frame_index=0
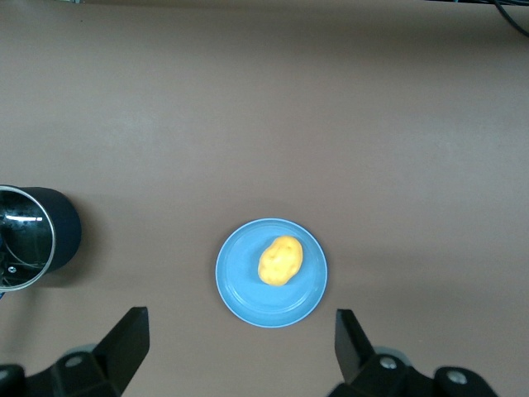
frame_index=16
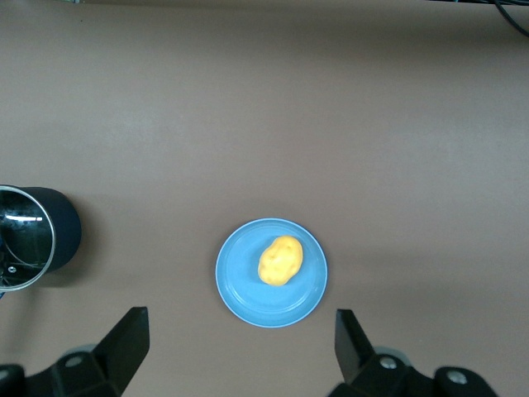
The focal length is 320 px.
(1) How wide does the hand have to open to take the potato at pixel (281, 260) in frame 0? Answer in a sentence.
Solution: I'd put it at 65 mm.
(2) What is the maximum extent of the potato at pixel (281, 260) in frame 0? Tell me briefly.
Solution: About 93 mm.
